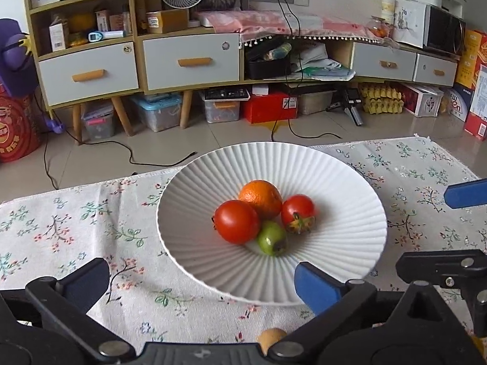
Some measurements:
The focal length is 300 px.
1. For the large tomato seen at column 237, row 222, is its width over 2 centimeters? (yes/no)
yes
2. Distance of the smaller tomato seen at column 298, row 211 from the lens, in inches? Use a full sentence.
The camera sees the smaller tomato seen at column 298, row 211 at a depth of 10.2 inches.
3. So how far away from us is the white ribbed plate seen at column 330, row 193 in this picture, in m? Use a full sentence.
Measured from the camera, the white ribbed plate seen at column 330, row 193 is 0.290 meters away.
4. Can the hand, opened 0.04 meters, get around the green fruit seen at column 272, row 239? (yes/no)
yes
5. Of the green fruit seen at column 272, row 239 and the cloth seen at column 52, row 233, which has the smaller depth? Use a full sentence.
Comparing how far the green fruit seen at column 272, row 239 and the cloth seen at column 52, row 233 are from the camera, the nearer is the green fruit.
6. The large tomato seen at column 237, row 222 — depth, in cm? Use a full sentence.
From the viewpoint of this photo, the large tomato seen at column 237, row 222 is 24.7 centimeters away.
